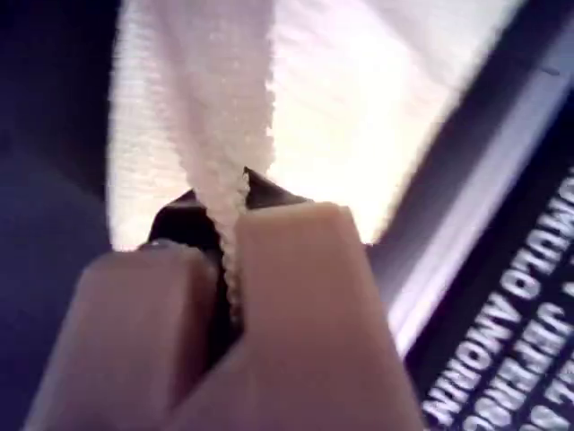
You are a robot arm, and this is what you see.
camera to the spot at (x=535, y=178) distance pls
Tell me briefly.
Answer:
About 44.3 cm.
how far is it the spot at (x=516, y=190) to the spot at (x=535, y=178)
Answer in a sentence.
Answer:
It's about 2.1 cm.
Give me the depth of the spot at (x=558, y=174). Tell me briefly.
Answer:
Looks like 43.3 cm.
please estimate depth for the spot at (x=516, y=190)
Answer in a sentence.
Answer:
It's roughly 45.1 cm from the lens.
